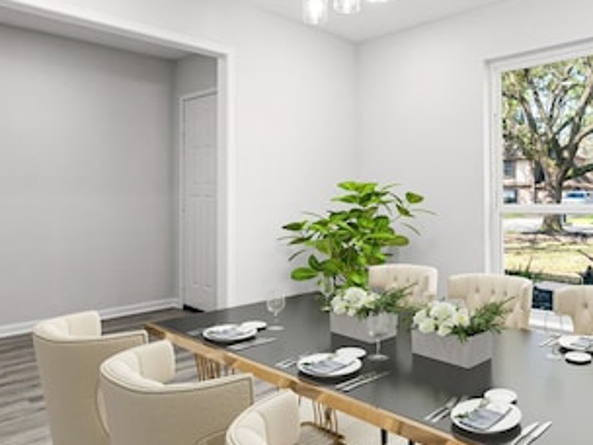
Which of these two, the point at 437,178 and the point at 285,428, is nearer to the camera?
the point at 285,428

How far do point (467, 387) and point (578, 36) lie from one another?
287 centimetres

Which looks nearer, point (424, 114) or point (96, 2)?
point (96, 2)

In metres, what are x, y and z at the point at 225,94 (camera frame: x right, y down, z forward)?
(-0.50, -0.97, 4.07)

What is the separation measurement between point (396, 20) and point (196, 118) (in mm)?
2545

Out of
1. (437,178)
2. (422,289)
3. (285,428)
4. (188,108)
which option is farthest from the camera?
(188,108)

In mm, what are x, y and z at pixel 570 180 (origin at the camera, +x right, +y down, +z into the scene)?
(2008, -307, 3551)

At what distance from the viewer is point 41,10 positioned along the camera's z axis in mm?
3270

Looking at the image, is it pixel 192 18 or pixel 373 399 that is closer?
pixel 373 399

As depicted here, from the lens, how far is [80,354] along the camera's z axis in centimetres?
168

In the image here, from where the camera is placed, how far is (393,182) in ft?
15.0

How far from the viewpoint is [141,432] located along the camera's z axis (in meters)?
1.28

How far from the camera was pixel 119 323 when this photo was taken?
5.56 metres

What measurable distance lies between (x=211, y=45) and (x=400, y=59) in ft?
5.34

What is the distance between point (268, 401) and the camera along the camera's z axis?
1165mm

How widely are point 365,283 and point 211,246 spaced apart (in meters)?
2.44

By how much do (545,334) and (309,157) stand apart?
2.93m

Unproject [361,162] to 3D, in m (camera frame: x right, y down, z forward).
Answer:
(0.65, -0.57, 4.93)

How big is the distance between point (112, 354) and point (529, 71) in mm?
3467

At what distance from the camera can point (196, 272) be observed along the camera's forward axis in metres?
5.90

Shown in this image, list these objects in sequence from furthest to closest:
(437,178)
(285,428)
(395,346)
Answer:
(437,178) → (395,346) → (285,428)

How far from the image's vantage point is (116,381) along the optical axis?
130cm

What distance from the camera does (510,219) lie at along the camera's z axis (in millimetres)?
3928
